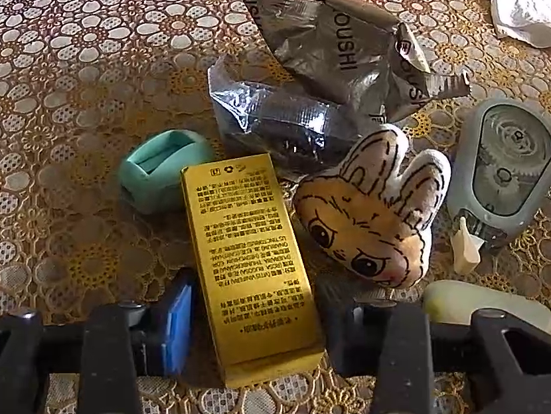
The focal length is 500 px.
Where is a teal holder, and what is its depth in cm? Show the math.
Pixel: (162, 171)
Endpoints: (131, 203), (200, 134)
Size in the image = sqrt((200 - 131)**2 + (203 - 134)**2) = 98 px
Real size ~ 3.6 cm
Depth = focal length * real size / size in the image = 500 * 3.6 / 98 = 18.4 cm
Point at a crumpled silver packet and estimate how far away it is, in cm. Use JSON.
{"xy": [342, 44], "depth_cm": 18.0}
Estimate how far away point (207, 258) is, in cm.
13.6
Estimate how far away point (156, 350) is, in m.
0.092
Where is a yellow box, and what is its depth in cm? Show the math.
Pixel: (252, 250)
Endpoints: (199, 280), (301, 256)
Size in the image = sqrt((301 - 199)**2 + (280 - 256)**2) = 105 px
Real size ~ 2.9 cm
Depth = focal length * real size / size in the image = 500 * 2.9 / 105 = 13.8 cm
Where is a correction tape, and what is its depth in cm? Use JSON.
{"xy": [508, 171], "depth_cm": 19.2}
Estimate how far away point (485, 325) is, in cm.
9.0
